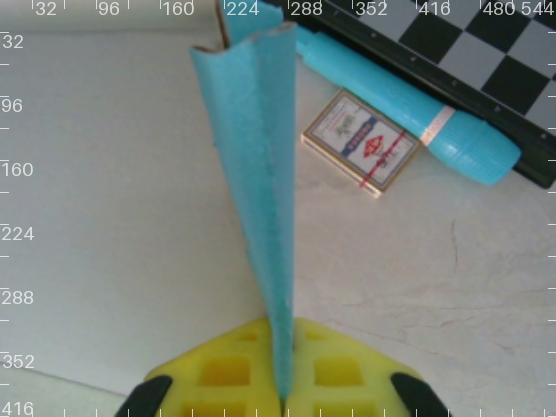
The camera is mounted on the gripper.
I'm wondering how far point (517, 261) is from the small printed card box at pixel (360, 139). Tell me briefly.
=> Estimated: 0.168 m.
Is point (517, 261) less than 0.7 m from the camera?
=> Yes
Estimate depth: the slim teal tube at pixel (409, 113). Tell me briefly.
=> 0.287 m from the camera.
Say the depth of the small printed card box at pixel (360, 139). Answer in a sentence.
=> It's roughly 0.300 m from the lens.
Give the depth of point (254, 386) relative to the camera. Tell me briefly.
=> Approximately 0.062 m.
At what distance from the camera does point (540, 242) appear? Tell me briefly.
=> Roughly 0.288 m.
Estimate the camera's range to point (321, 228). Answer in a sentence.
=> I'd say 0.305 m.
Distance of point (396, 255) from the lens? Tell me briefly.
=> Depth: 0.296 m.
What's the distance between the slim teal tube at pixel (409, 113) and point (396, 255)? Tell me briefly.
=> roughly 0.122 m
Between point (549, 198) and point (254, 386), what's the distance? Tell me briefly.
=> Estimated: 0.340 m.
